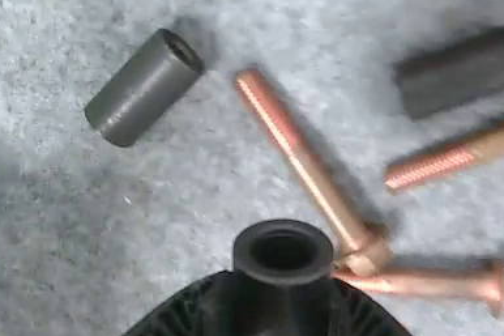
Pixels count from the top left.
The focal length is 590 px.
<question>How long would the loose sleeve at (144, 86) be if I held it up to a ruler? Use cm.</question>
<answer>The maximum extent of the loose sleeve at (144, 86) is roughly 3.7 cm.</answer>
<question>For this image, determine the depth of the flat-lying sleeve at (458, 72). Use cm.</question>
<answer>Relative to the camera, the flat-lying sleeve at (458, 72) sits at a depth of 16.4 cm.</answer>
